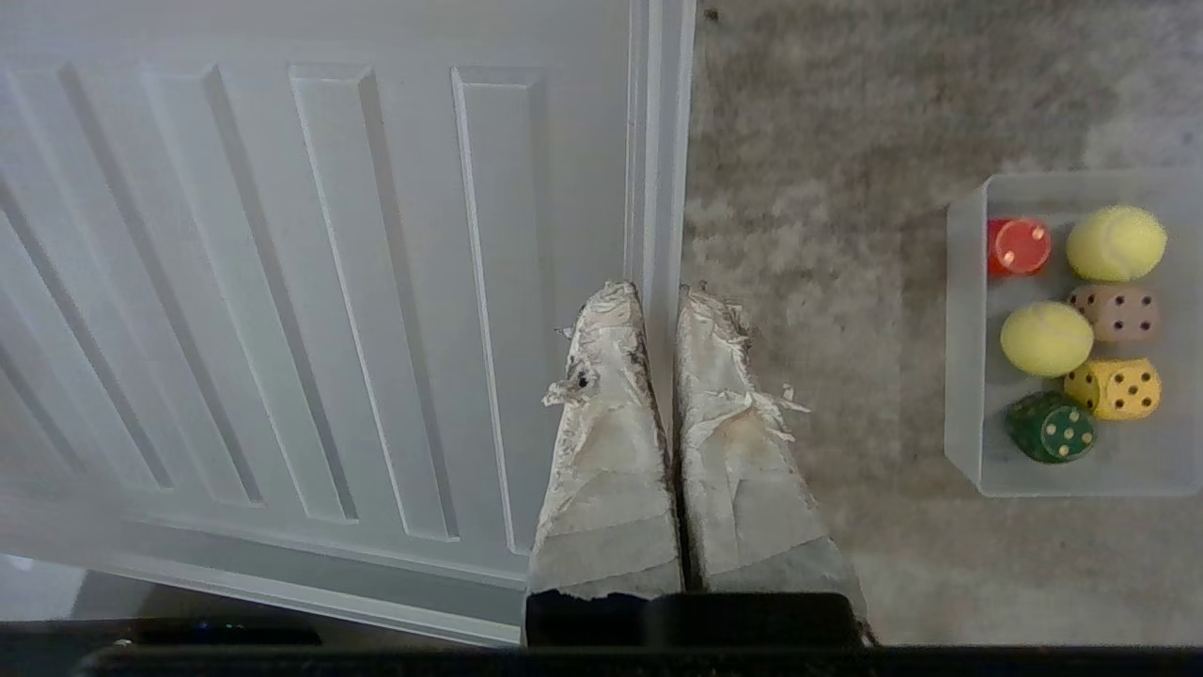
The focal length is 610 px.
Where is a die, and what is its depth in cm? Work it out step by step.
Position in the image: (1117, 313)
Opposite edges: (1114, 285), (1114, 341)
Size in pixels = 341 - 285 = 56 px
Physical size ≈ 4.8 cm
Distance = focal length * physical size / size in pixels = 610 * 4.8 / 56 = 52.3 cm
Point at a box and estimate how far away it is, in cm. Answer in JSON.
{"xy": [968, 376], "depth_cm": 52.1}
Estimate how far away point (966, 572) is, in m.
0.586
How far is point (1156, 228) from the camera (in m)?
0.496
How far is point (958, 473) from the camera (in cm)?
57.8
